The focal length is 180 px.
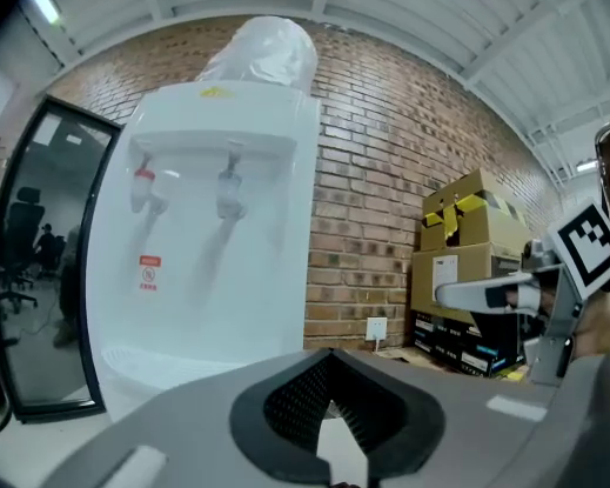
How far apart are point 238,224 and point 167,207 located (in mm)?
103

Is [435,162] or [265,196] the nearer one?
[265,196]

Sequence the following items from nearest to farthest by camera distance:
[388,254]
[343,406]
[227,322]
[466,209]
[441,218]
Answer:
[343,406]
[227,322]
[466,209]
[441,218]
[388,254]

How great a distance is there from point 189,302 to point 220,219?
0.365ft

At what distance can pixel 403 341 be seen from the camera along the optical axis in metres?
0.602

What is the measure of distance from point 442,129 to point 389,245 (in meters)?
0.909

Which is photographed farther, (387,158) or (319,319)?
(387,158)

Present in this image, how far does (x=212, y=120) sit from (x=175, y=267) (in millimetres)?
192

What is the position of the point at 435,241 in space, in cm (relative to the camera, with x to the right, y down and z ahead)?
(46.3, -1.7, 53.5)

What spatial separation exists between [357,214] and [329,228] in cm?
12.9

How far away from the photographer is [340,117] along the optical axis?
72.3 cm

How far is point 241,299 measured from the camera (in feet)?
0.681

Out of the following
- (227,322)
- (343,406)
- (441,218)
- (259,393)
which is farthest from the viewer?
(441,218)

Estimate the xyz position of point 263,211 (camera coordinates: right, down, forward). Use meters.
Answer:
(-0.053, -0.043, 0.229)

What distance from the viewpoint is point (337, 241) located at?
0.636 meters

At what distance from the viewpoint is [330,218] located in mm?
646

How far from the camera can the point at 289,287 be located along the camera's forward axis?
19.2cm

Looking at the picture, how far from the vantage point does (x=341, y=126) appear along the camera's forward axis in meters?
0.715

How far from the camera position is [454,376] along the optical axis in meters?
0.049

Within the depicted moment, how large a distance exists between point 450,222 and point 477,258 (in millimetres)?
159

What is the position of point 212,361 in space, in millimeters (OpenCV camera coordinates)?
(-122, 145, 187)

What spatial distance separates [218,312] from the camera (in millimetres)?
201

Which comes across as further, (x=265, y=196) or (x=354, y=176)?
(x=354, y=176)
